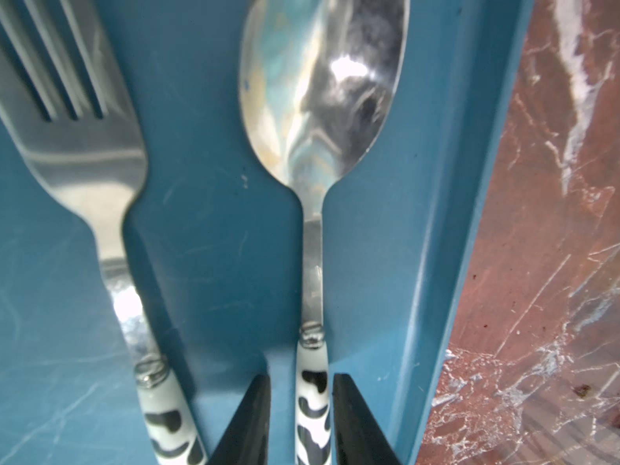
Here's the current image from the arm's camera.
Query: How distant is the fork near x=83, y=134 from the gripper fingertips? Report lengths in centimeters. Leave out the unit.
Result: 9
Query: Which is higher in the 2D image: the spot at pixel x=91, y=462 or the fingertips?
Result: the fingertips
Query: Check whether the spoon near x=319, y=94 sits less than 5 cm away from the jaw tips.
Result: nope
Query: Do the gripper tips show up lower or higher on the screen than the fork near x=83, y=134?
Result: lower
